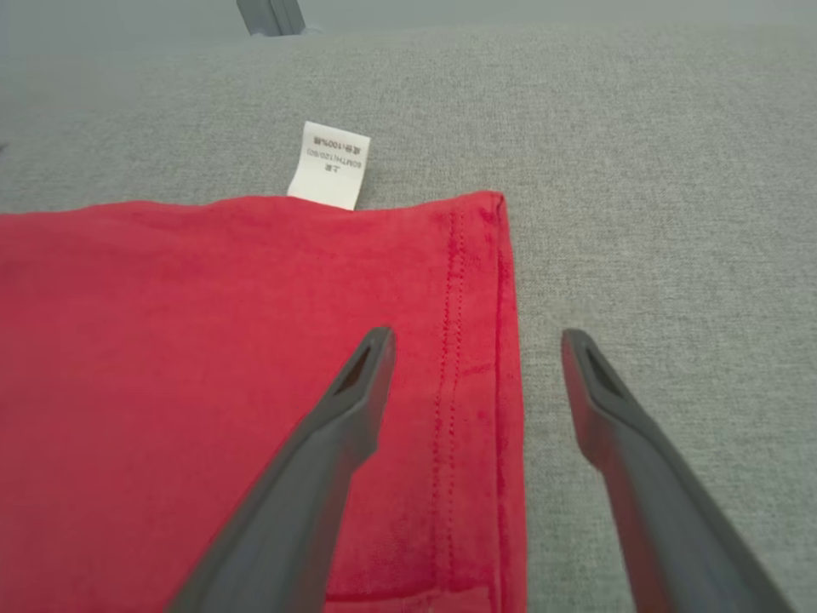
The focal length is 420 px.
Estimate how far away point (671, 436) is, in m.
0.125
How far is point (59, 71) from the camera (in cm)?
25.5
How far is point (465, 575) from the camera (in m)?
0.107
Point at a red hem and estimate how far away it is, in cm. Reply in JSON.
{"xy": [478, 280], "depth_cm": 14.8}
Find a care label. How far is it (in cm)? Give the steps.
Pixel: (328, 165)
Edge pixels: (320, 202), (339, 129)
Apparent size = sqrt((339 - 320)^2 + (202 - 129)^2) = 75 px
Real size: about 3.0 cm
Depth = focal length * real size / apparent size = 420 * 3.0 / 75 = 16.8 cm
